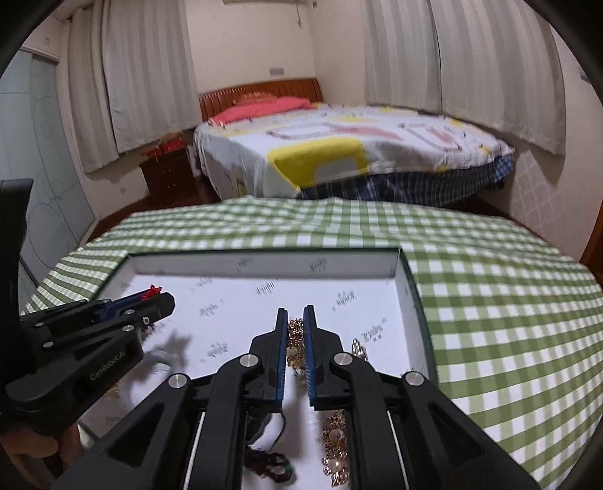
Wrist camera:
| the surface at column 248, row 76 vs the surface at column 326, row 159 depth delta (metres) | 1.44 |
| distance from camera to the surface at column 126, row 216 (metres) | 1.90 |
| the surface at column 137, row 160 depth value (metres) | 1.79 |
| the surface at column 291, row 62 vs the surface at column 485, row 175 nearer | surface at column 485, row 175 |
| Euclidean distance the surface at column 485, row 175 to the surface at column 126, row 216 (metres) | 2.87 |
